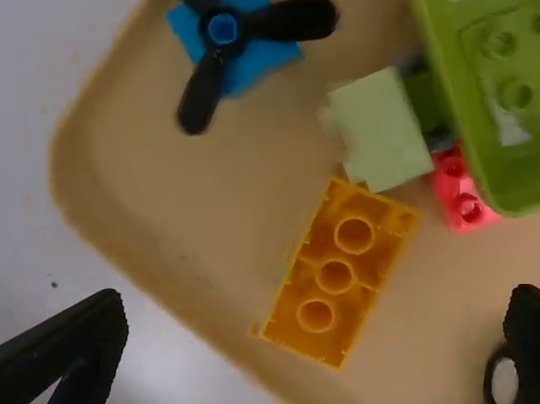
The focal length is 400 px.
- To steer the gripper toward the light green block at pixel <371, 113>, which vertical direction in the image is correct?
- Up
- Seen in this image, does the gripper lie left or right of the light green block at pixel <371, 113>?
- Left
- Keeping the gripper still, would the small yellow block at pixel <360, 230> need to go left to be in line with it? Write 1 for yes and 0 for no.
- 1
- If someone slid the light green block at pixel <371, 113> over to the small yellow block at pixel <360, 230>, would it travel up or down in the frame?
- Down
